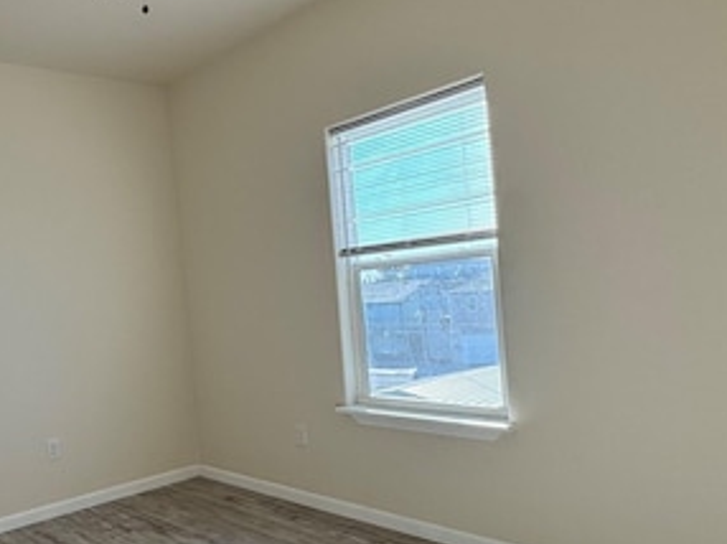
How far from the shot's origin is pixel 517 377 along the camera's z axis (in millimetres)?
3010

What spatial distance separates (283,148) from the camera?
3.87 meters

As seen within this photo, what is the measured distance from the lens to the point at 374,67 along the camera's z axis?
3.43m

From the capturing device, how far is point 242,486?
423 centimetres

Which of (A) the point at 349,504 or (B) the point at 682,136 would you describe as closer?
(B) the point at 682,136

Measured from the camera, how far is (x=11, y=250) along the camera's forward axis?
3623 mm

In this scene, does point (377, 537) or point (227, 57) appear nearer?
point (377, 537)

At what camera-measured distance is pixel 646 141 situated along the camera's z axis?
2.68 m

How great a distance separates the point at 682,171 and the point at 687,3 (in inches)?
21.5

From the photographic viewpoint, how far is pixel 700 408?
260 cm

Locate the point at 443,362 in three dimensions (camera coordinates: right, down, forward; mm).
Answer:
(335, 428, 3302)

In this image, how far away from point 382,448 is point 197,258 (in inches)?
71.8

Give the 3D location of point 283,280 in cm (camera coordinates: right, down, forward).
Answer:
(-49, 6, 392)

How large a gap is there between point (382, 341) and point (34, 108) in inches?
96.8

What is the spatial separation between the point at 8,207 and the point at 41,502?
175cm

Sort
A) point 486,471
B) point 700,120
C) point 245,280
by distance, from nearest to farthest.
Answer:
point 700,120, point 486,471, point 245,280

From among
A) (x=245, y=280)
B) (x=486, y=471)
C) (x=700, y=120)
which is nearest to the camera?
(x=700, y=120)

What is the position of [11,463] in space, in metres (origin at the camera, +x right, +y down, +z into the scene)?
(-2.01, 1.10, 3.50)

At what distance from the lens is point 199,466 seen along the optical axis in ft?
14.8

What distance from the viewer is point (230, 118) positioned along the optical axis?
416cm

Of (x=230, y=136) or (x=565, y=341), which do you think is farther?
(x=230, y=136)

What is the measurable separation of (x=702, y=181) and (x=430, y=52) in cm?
125

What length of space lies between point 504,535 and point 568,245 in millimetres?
1263
